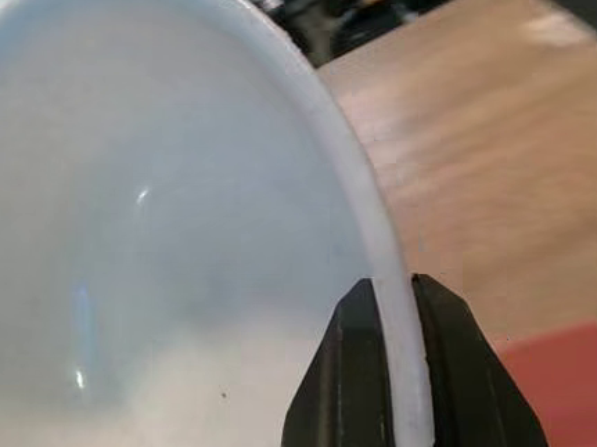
Does the point at [453, 328] sit beyond the 200 millimeters mark from the camera?
No
Length of the straight line joining the point at [452, 111] and the point at [94, 361]?
Around 277 millimeters
closer to camera: the point at [430, 112] or the point at [187, 144]?
The point at [187, 144]
How far away from the viewer does the point at [452, 111] sit?
Around 359 millimeters
